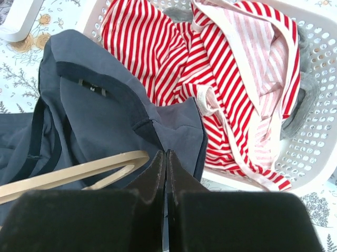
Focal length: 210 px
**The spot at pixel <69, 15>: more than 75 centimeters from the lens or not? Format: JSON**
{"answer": false}

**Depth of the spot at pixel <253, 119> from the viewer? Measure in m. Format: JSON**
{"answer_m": 0.273}

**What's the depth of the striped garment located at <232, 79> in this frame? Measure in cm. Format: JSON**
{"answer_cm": 26.4}

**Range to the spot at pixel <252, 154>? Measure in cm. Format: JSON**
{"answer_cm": 27.9}

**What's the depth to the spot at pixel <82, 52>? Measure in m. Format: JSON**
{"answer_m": 0.233}

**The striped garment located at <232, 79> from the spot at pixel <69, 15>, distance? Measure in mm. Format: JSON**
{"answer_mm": 298}

